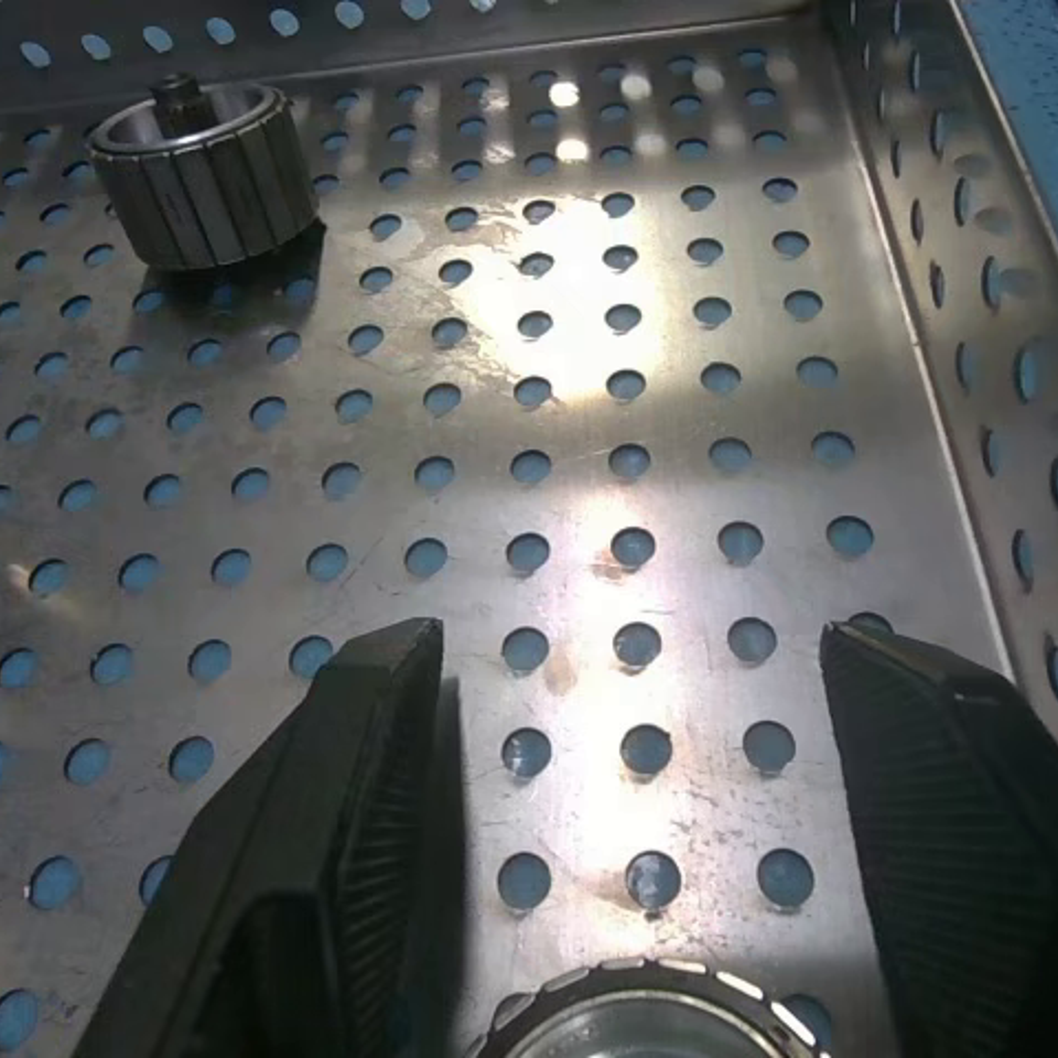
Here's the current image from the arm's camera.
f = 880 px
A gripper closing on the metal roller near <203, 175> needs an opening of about 3.5 cm.
